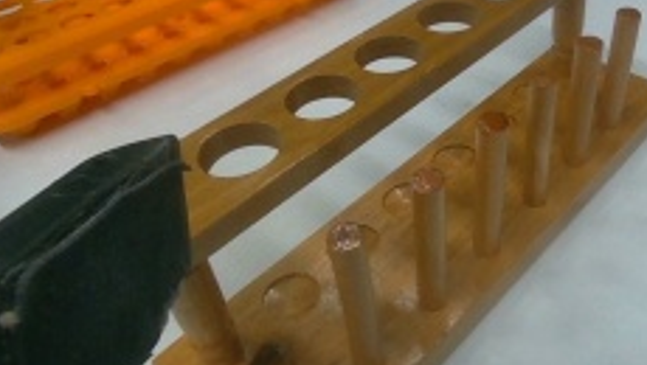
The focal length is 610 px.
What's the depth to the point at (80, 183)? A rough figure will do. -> 8 cm from the camera.
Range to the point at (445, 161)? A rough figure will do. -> 26 cm or so.
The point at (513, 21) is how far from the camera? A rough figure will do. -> That's 21 cm.
